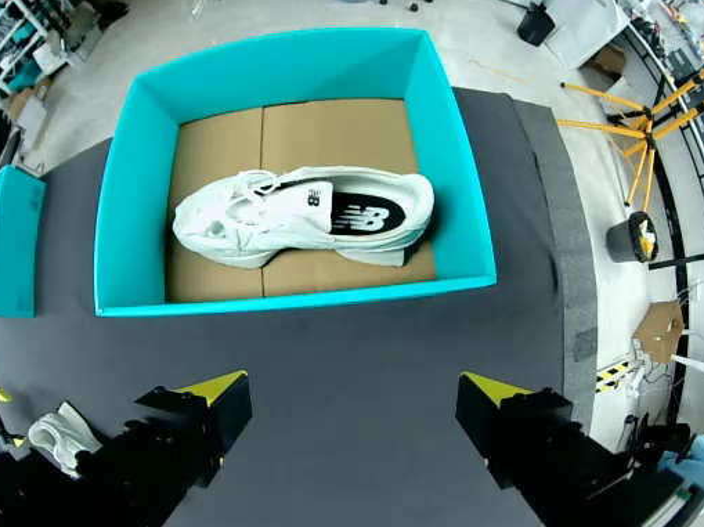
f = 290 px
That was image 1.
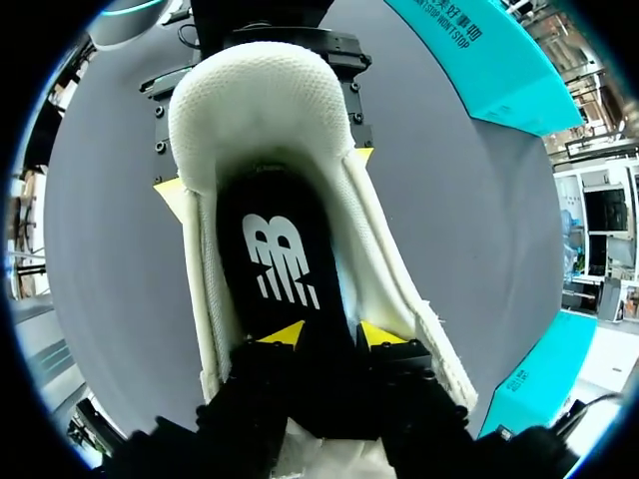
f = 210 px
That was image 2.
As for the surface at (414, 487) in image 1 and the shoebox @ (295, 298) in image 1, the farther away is the surface at (414, 487) in image 1.
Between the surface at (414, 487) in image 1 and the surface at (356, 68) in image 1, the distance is 0.573 m.
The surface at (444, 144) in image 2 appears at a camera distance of 0.170 m.
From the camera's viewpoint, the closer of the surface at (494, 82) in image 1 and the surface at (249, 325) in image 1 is the surface at (249, 325) in image 1.
